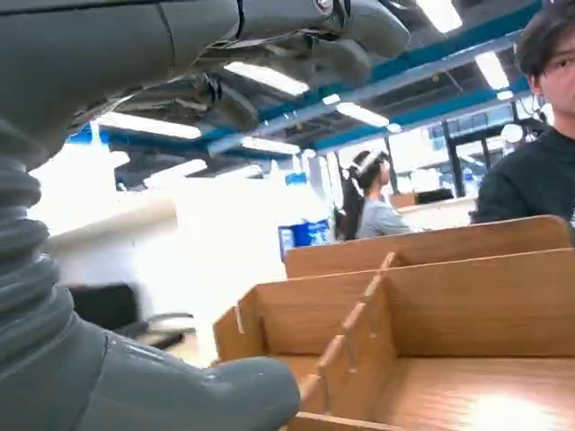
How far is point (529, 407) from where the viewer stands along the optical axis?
14.6 centimetres

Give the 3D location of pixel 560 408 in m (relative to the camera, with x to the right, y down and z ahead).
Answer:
(0.106, 0.075, 0.140)

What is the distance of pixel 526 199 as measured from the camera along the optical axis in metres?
0.72

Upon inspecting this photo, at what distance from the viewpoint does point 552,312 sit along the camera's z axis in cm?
16.8

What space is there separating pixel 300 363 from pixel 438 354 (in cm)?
8.7

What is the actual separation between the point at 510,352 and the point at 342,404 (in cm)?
8.8

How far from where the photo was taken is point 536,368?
0.17 meters

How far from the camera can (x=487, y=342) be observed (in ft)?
0.61

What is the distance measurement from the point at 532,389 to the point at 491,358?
0.103 ft

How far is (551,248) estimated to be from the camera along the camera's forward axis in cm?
17.9

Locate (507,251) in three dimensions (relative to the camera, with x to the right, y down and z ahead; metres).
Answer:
(0.115, 0.019, 0.194)

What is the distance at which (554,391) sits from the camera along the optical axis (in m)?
0.15

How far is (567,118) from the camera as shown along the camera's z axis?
2.338 ft

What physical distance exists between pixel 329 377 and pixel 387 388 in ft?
0.16

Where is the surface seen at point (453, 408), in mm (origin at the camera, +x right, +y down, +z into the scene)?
(72, 84, 160)

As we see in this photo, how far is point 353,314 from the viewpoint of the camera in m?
0.19
